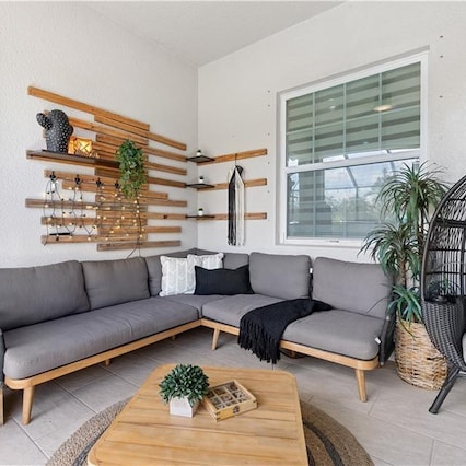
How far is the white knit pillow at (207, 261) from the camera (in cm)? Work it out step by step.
Edges: (186, 259), (223, 257)
Physical span ≈ 39.1 cm
Apparent span = √((223 − 186)² + (259 − 257)²) = 37 px
Focal length ≈ 320 px
Depth = focal length × physical span ÷ apparent span = 320 × 39.1 ÷ 37 = 338.2 cm
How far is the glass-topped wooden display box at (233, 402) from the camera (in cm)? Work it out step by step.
Edges: (206, 408), (252, 393)
Physical span ≈ 21.6 cm
Apparent span = √((252 − 206)² + (408 − 393)²) = 48 px
Depth = focal length × physical span ÷ apparent span = 320 × 21.6 ÷ 48 = 144.0 cm
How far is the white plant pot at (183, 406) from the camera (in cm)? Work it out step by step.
Edges: (168, 403), (198, 407)
Physical span ≈ 12.8 cm
Apparent span = √((198 − 168)² + (407 − 403)²) = 30 px
Depth = focal length × physical span ÷ apparent span = 320 × 12.8 ÷ 30 = 136.5 cm
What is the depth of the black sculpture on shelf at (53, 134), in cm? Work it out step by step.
Edges: (55, 109), (55, 152)
Physical span ≈ 35.9 cm
Apparent span = 152 − 109 = 43 px
Depth = focal length × physical span ÷ apparent span = 320 × 35.9 ÷ 43 = 267.2 cm
